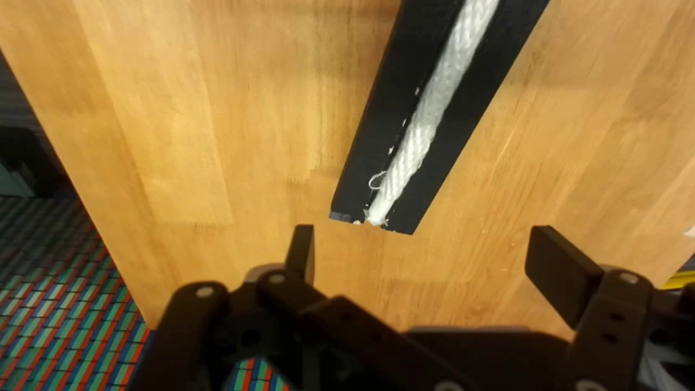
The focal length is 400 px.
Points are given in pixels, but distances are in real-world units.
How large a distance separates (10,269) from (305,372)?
1205 mm

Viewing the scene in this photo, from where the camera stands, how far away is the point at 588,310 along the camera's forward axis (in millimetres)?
94

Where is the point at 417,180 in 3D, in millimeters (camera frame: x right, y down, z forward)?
(47, -12, 273)

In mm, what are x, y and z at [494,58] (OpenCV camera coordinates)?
(79, -76, 217)

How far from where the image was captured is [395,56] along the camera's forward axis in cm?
21.9

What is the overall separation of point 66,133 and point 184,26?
0.499ft

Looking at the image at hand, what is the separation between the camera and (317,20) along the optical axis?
0.263m

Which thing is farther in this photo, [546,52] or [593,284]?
[546,52]

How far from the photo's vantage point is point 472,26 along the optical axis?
20.6 cm

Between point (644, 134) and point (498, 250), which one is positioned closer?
point (644, 134)

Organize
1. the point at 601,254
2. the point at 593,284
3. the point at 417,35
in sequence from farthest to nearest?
the point at 601,254 → the point at 417,35 → the point at 593,284

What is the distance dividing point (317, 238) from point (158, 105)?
7.41 inches

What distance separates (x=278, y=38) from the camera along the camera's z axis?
0.272 m

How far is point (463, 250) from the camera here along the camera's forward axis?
407 millimetres

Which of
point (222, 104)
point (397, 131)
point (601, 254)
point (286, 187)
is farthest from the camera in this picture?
point (601, 254)

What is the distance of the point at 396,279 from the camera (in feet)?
1.464

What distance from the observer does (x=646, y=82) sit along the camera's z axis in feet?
0.922

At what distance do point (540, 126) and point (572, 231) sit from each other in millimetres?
132

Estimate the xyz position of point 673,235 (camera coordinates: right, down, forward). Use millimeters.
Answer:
(309, 36, 381)

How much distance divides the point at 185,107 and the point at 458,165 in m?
0.226

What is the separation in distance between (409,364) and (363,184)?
0.209 meters

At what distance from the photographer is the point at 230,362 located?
11.2 cm

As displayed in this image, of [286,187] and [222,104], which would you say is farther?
[286,187]
